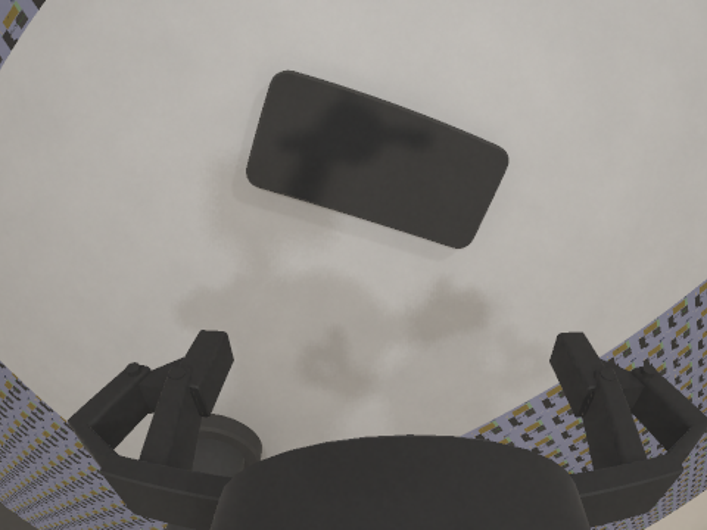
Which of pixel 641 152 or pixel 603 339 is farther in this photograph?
pixel 603 339

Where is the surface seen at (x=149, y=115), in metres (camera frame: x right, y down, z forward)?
(-0.134, -0.097, 0.228)

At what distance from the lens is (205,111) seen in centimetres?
23.0

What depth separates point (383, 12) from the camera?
20.4 centimetres

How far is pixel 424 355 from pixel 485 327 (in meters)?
0.055

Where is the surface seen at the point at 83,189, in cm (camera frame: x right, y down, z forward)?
(-20.1, -5.6, 24.9)

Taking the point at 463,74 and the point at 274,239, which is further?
the point at 274,239

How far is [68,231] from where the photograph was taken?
0.265 metres

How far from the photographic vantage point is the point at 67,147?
23.4 centimetres

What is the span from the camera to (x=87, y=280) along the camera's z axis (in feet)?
0.938

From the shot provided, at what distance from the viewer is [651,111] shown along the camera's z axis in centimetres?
22.5

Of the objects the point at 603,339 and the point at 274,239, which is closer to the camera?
the point at 274,239

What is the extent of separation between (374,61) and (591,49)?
0.484 feet

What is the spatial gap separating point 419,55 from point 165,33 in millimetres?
158

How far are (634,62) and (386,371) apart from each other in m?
0.314

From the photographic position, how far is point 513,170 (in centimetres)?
25.1

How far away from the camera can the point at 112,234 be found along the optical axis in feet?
0.878
